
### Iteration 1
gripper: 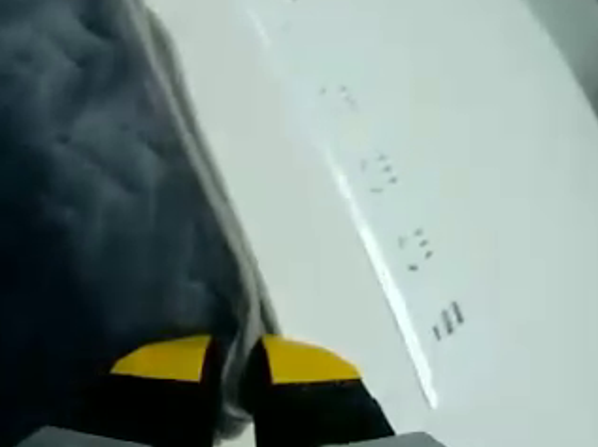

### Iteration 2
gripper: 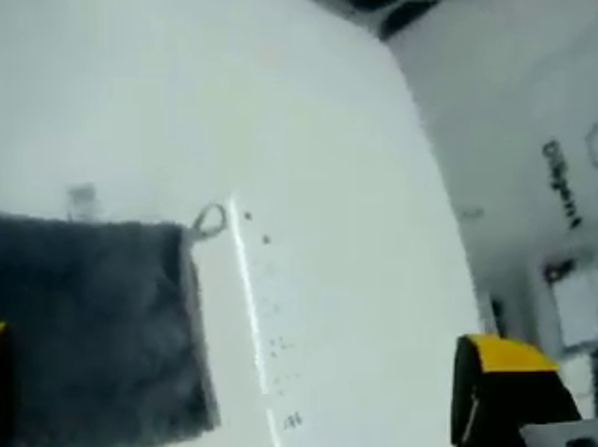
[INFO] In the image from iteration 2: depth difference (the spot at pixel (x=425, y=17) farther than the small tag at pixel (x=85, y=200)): 82 in
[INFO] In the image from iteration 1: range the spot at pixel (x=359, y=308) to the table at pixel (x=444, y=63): 8 in
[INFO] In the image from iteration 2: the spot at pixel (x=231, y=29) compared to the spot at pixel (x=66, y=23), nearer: the spot at pixel (x=66, y=23)
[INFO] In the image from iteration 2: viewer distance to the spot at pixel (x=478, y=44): 86 in
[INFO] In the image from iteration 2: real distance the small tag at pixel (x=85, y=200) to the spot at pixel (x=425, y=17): 106 in
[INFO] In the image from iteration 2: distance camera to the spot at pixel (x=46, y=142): 11 in
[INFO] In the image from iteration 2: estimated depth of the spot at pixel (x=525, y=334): 77 in
